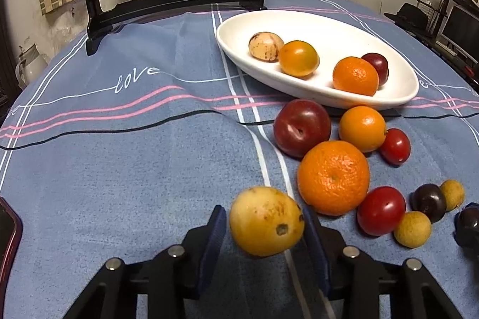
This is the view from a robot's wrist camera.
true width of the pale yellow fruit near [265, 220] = 1.4 inches
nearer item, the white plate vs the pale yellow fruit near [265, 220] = the pale yellow fruit
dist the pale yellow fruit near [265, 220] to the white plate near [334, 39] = 12.4 inches
